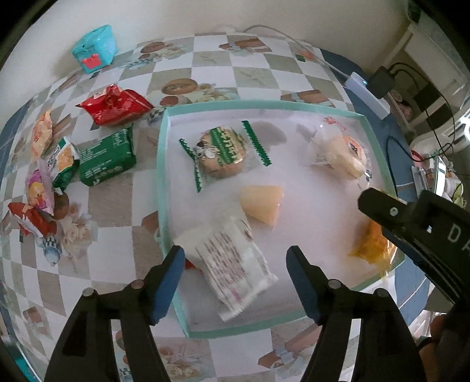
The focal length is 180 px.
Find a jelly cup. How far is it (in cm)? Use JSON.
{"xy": [263, 203], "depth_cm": 15.9}
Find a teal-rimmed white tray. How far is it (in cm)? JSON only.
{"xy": [160, 164], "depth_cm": 15.9}
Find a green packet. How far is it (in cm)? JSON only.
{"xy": [107, 159], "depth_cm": 15.7}
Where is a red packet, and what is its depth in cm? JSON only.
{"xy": [116, 104], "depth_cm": 14.7}
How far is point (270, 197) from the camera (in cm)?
16.0
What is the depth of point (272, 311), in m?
0.160
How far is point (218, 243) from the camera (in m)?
0.147
